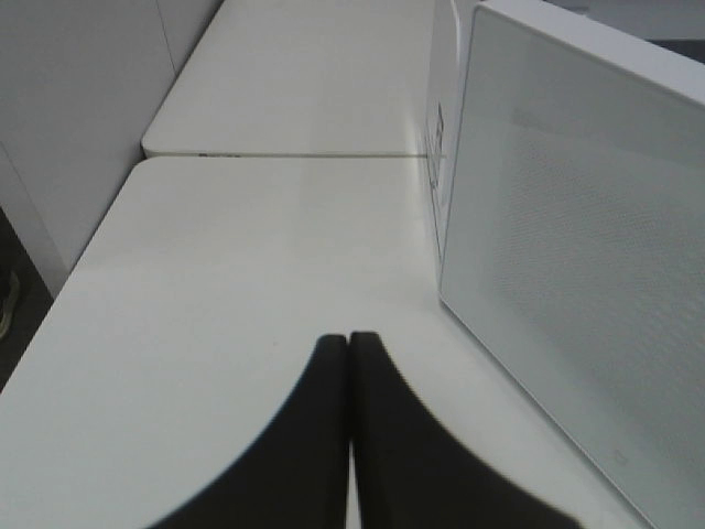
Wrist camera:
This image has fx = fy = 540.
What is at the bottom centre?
black gripper fingers

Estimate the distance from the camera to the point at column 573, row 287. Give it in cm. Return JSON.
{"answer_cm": 31.6}

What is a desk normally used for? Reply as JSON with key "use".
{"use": "working or placing things on"}

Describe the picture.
A dark two-fingered gripper points over an empty white tabletop, with another white tabletop behind it, a pale panel on the right and a grey partition on the left.

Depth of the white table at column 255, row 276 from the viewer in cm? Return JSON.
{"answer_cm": 50.9}

